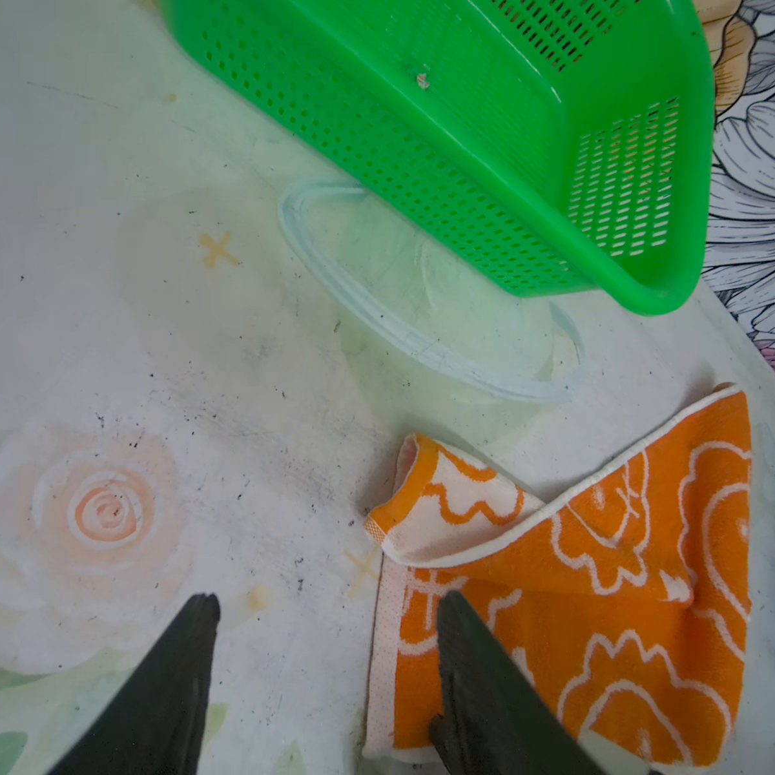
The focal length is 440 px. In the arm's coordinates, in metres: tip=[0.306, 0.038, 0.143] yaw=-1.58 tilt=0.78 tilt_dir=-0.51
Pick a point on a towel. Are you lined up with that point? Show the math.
Towel: pixel (604, 579)
Spot straight below the gripper: (205, 536)
Error right in the picture ≈ 0.290 m
Error up in the picture ≈ -0.046 m
Picture right, in the arm's axes = (cos(yaw), sin(yaw)) = (cos(-1.58), sin(-1.58)) = (-0.009, -1.000)
Picture up, in the arm's axes = (-sin(yaw), cos(yaw)) = (1.000, -0.009)
Move = error right · picture right + error up · picture up = 0.290 · (-0.009, -1.000) + (-0.046) · (1.000, -0.009) = (-0.049, -0.290) m
Goal = tip + move = (0.306, 0.038) + (-0.049, -0.290) = (0.257, -0.252) m
Distance to move = √((-0.049)² + (-0.290)²) = 0.294 m
Lined up (within 0.02 m)? 0.294 ≥ 0.02, so no
